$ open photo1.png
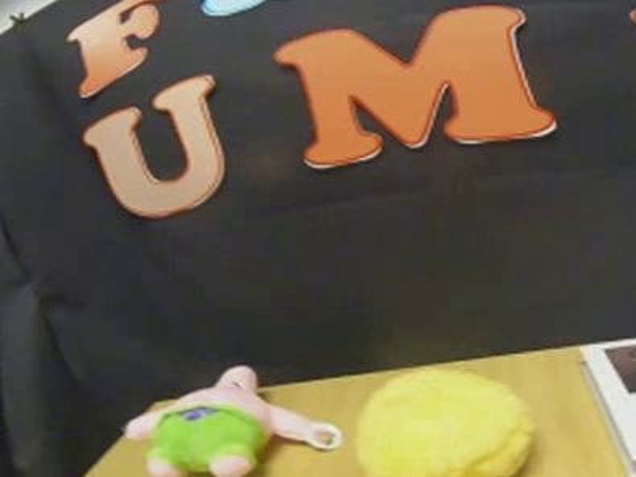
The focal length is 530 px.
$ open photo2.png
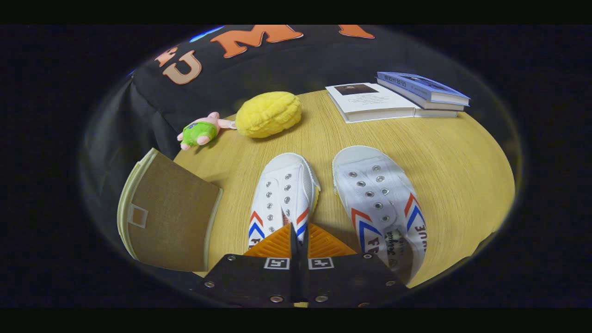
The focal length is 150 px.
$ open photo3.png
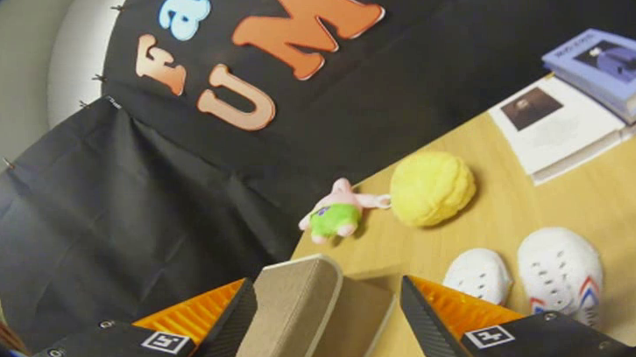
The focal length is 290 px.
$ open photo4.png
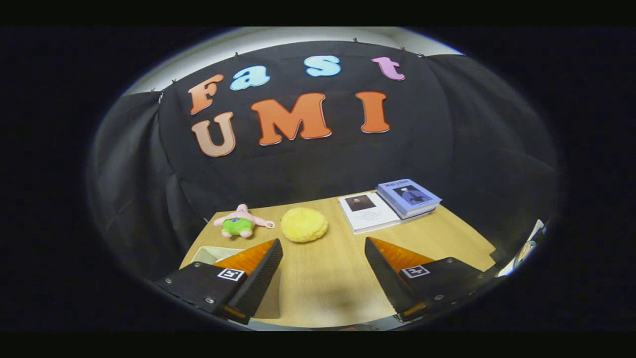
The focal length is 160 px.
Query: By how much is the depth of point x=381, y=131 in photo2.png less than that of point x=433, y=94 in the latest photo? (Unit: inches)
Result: 16.7 inches
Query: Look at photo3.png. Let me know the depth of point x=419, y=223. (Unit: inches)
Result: Approximately 17.5 inches
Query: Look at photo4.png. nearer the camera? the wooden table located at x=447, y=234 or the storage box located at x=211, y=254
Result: The storage box
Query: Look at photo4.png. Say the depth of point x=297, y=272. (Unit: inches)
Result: Approximately 15.8 inches
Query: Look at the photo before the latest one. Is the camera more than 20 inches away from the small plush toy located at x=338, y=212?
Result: Yes
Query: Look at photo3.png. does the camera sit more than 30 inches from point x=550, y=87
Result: No
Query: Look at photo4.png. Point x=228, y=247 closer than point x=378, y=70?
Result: Yes
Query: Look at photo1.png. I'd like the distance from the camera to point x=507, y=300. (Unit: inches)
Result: Approximately 29.9 inches
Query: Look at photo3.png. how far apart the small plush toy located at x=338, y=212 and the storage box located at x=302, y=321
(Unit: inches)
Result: Approximately 14.5 inches
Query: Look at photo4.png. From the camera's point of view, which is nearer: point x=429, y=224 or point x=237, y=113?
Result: Point x=429, y=224
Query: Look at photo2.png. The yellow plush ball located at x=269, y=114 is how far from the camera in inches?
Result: Approximately 10.4 inches
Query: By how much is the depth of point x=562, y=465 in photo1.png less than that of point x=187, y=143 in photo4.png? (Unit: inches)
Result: 11.6 inches
